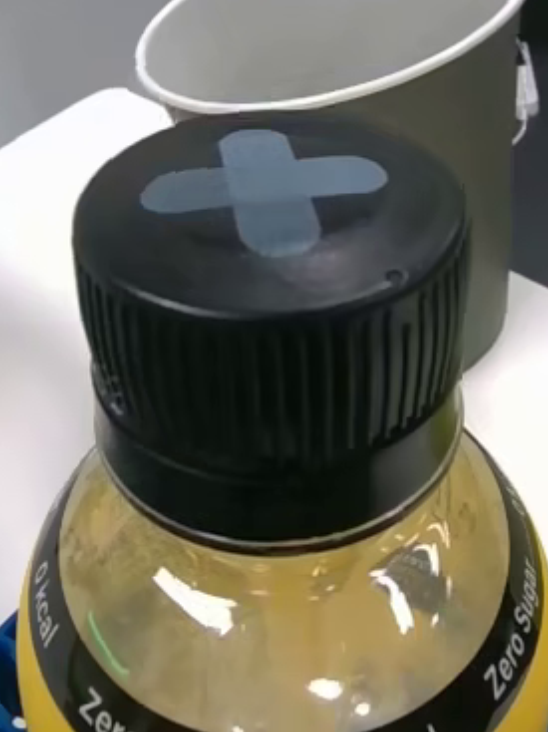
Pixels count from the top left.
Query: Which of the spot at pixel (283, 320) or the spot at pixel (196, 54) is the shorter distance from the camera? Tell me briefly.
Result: Closer: the spot at pixel (283, 320)
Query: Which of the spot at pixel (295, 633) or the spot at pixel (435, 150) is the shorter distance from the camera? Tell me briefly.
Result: Closer: the spot at pixel (295, 633)
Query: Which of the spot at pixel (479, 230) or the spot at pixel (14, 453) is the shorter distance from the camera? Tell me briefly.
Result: Closer: the spot at pixel (479, 230)
